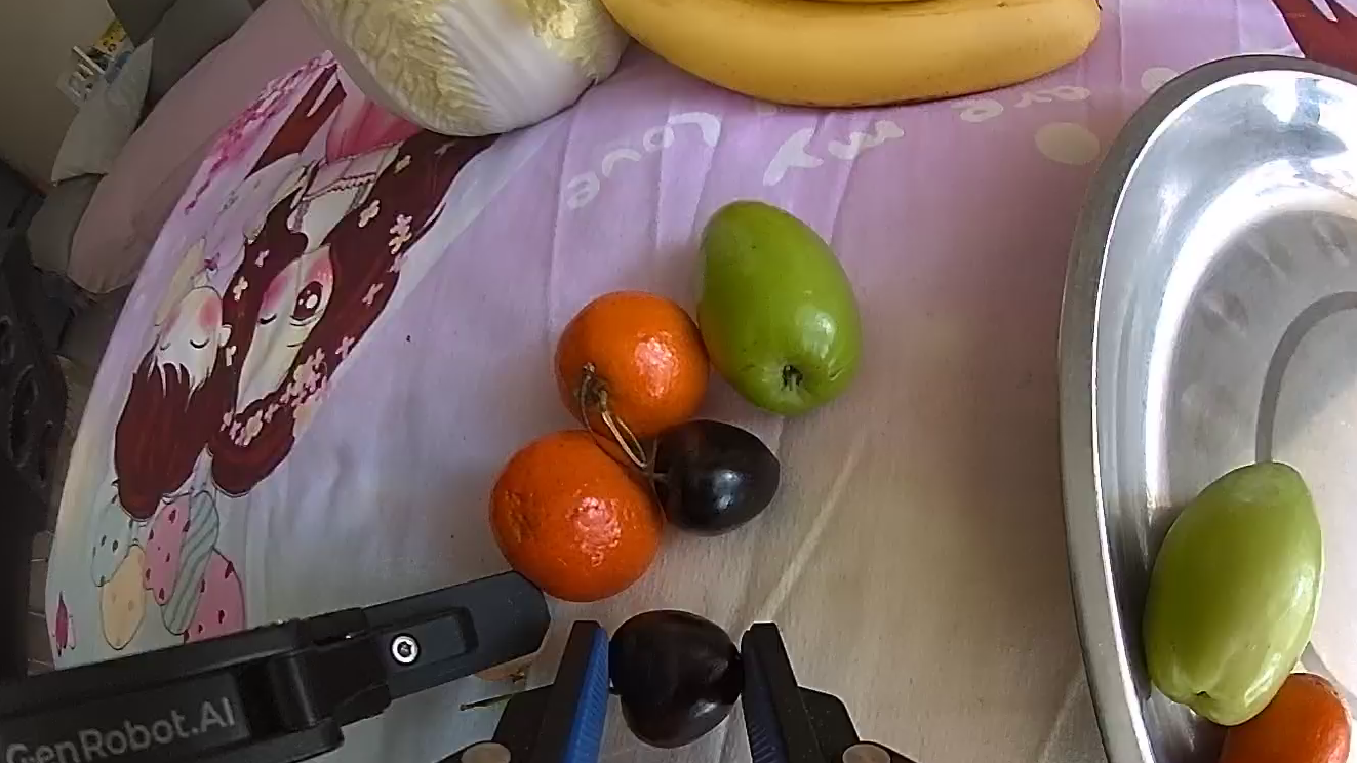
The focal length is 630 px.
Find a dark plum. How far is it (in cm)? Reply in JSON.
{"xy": [679, 677], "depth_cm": 11.7}
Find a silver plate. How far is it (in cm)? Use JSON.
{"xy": [1108, 326], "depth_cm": 9.8}
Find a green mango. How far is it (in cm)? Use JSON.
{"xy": [776, 306], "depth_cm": 12.8}
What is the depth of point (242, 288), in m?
0.28
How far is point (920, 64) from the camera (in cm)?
14.9
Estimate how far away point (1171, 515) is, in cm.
10.4
